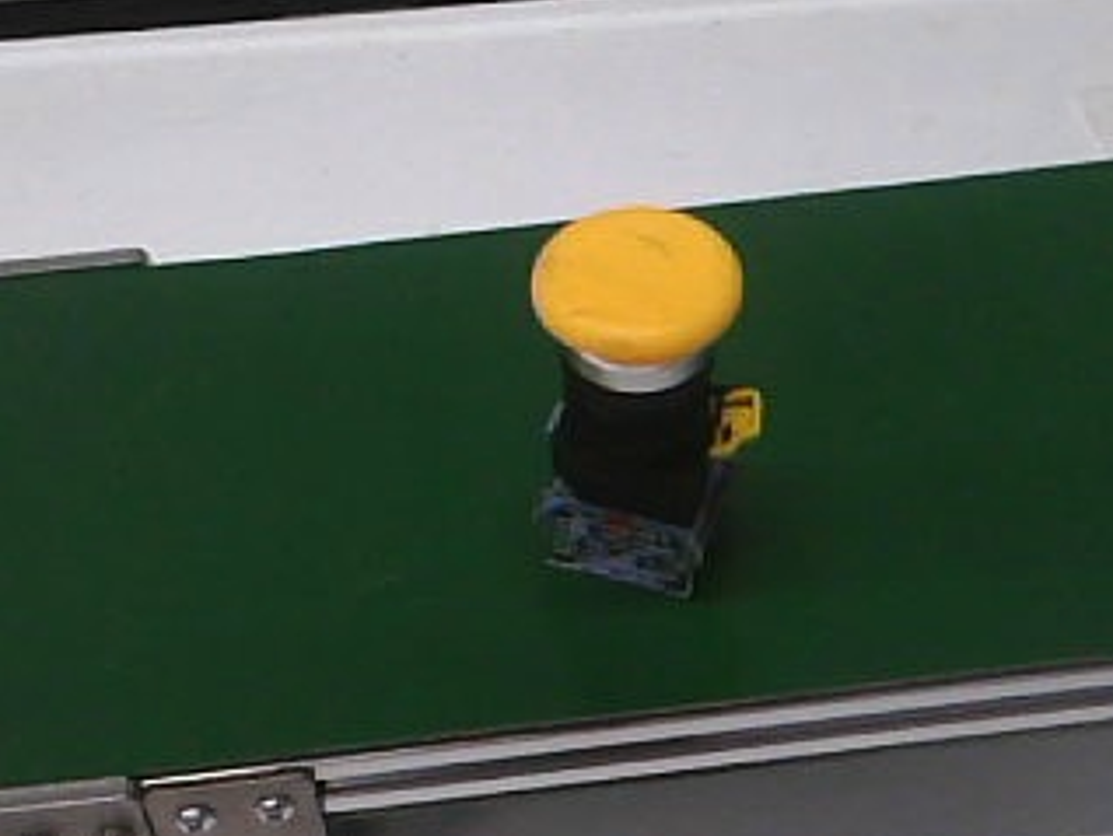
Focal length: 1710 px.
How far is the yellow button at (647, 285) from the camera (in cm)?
30.6
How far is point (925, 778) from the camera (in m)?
0.410
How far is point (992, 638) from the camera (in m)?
0.348
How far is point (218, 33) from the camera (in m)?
0.594
